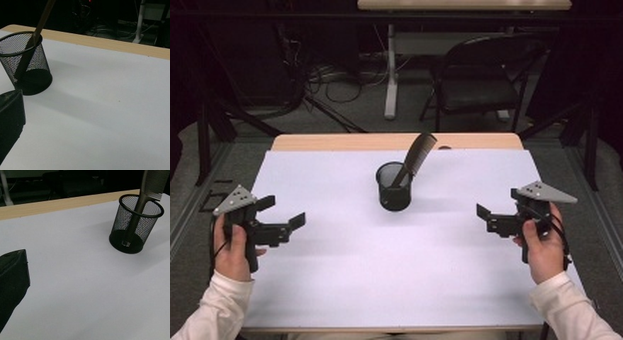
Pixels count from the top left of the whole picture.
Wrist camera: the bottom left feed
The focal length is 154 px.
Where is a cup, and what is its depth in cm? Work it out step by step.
Location: (134, 228)
Edge pixels: (115, 218), (150, 230)
Apparent size = √((150 - 115)² + (230 - 218)²) = 37 px
Actual size ≈ 7.6 cm
Depth = focal length × actual size / apparent size = 154 × 7.6 / 37 = 31.6 cm
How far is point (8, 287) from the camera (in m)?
0.070
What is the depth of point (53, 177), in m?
1.138
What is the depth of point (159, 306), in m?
0.259
